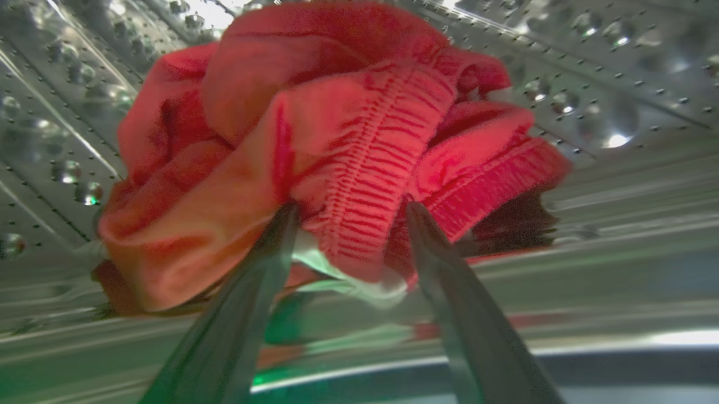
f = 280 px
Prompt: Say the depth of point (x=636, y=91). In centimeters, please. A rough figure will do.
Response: 25 centimeters.

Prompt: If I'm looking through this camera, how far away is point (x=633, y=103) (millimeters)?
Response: Depth: 252 millimeters.

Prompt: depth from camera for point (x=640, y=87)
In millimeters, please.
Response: It's roughly 248 millimeters from the lens.

